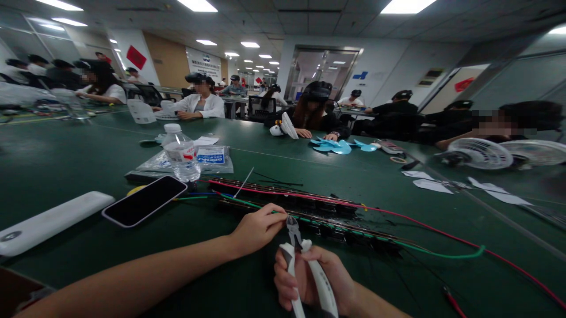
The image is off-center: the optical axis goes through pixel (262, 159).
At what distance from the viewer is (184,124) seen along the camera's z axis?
3.684 feet

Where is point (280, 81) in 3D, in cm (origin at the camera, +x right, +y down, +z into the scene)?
(67.8, -396.3, 544.9)

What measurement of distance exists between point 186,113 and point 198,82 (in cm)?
62.2

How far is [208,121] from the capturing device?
1.290 m

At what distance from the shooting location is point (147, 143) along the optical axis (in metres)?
0.714

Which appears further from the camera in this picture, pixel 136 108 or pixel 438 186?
pixel 136 108

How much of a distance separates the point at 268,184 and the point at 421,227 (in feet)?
1.364

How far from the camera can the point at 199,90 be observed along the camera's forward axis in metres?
1.454

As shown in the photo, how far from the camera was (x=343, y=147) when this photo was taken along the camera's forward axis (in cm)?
80.6

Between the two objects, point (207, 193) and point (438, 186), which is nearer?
point (207, 193)

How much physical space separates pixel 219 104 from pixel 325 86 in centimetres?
98.9

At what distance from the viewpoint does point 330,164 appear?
0.631 metres

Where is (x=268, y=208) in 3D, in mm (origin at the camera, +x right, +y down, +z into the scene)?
(11, 135, 289)

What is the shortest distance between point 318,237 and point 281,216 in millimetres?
122

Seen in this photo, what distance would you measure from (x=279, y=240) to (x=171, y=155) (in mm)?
361

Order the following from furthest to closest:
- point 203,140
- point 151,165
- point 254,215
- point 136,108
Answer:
point 136,108
point 203,140
point 151,165
point 254,215

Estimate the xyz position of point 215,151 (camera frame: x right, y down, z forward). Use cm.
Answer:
(-20.2, -4.0, 60.4)

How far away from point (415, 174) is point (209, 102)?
5.673 feet

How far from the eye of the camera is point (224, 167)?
20.48 inches

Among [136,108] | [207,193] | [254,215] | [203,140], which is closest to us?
[254,215]

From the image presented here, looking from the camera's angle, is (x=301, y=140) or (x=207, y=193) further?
(x=301, y=140)

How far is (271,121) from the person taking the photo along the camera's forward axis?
1072mm

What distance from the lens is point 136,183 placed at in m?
0.451
